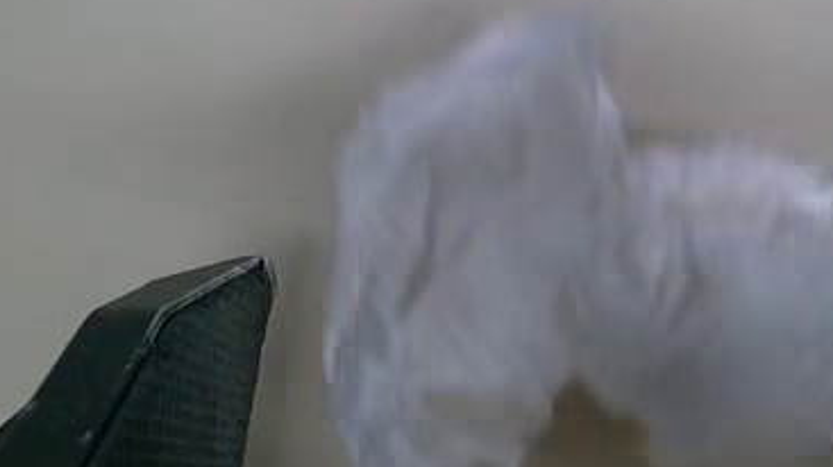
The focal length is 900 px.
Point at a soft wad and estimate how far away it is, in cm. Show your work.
Pixel: (598, 307)
Endpoints: (326, 372), (824, 168)
Size in the image = √((824 − 326)² + (372 − 168)²) = 538 px
True size ≈ 5.8 cm
Depth = focal length × true size / size in the image = 900 × 5.8 / 538 = 9.7 cm
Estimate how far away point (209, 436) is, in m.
0.08
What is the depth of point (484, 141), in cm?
9.7
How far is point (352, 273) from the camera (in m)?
0.09
